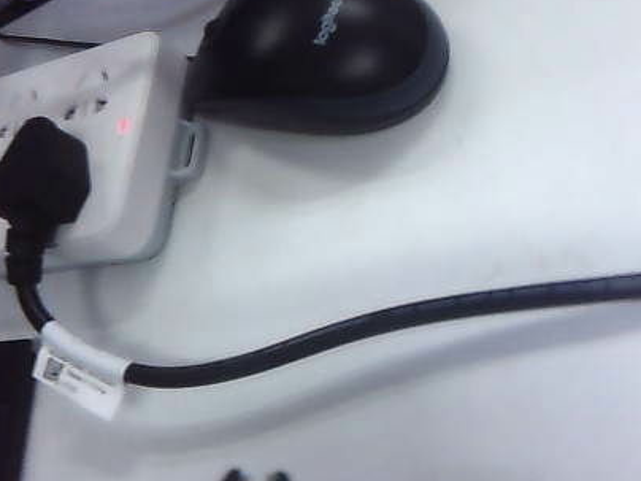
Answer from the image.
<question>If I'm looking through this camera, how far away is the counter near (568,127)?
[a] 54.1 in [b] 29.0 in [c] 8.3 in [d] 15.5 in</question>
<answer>[c]</answer>
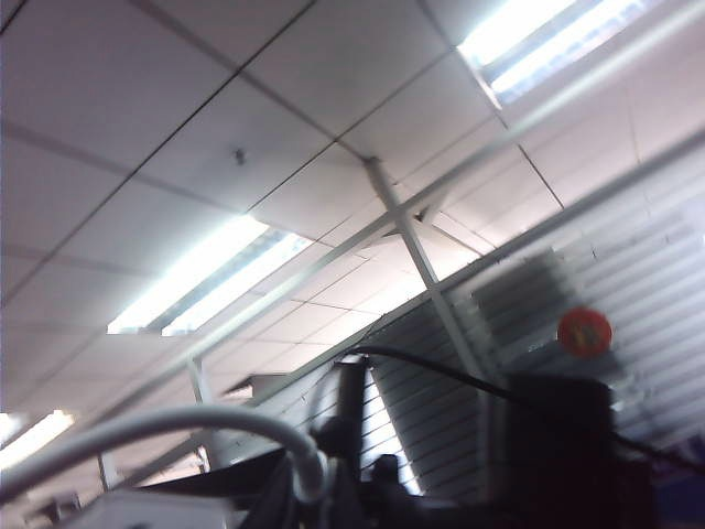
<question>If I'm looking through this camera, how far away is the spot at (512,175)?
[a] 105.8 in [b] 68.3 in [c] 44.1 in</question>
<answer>[a]</answer>
